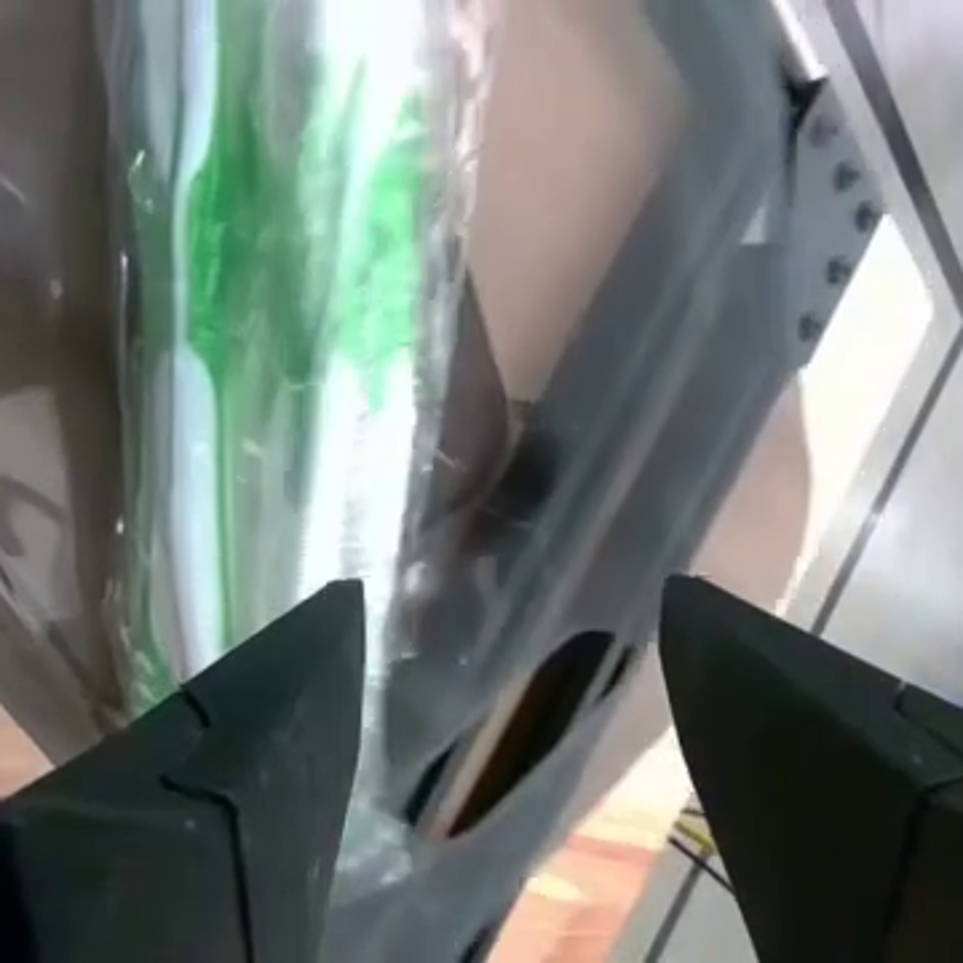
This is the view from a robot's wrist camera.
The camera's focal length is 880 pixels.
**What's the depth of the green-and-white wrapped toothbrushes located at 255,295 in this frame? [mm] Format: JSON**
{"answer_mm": 134}

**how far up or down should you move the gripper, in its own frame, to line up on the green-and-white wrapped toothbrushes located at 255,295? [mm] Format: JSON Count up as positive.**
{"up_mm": 34}

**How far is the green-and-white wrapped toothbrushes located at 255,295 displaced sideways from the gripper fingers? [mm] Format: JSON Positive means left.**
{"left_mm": 41}

